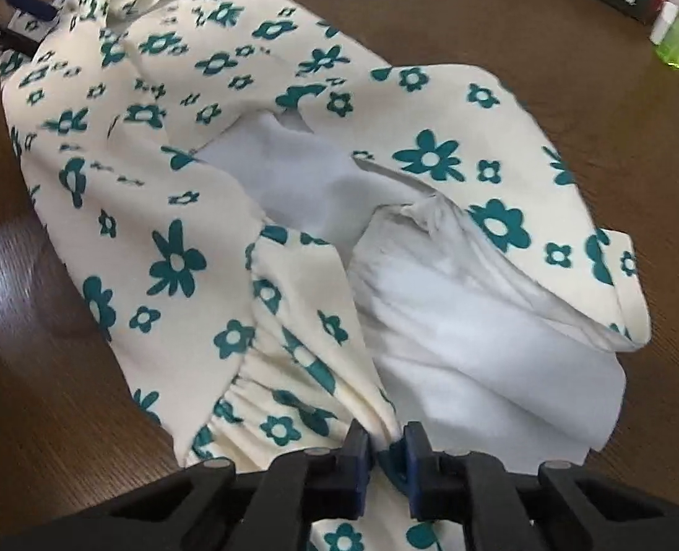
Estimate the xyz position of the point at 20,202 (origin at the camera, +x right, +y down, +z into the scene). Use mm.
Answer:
(-209, -53, 249)

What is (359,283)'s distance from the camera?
200 mm

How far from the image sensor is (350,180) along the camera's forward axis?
21.6 centimetres

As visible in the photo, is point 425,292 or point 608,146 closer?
point 425,292

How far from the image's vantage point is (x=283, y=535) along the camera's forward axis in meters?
0.06

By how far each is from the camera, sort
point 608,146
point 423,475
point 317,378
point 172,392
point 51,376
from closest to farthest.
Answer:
point 423,475 < point 317,378 < point 172,392 < point 51,376 < point 608,146

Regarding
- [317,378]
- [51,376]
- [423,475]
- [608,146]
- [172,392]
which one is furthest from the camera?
[608,146]

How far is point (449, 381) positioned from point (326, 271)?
0.07 m

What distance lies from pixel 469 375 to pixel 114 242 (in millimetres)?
175

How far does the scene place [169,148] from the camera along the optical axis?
23.4 cm

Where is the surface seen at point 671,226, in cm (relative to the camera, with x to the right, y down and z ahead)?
(20.2, -3.6, 23.3)

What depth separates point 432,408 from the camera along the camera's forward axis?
0.584ft

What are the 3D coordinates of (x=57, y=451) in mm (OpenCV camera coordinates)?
(-137, 78, 181)

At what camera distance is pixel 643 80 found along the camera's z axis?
0.986ft

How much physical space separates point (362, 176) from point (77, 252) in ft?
0.49

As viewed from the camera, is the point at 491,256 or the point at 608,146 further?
the point at 608,146

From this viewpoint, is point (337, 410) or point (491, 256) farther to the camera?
point (491, 256)

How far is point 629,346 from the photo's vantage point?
6.61 inches

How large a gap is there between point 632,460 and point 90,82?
1.303 ft

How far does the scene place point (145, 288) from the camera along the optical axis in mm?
199

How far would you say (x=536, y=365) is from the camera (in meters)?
0.18

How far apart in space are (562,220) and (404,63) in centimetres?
17.1

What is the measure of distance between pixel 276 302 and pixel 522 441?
11.3 cm
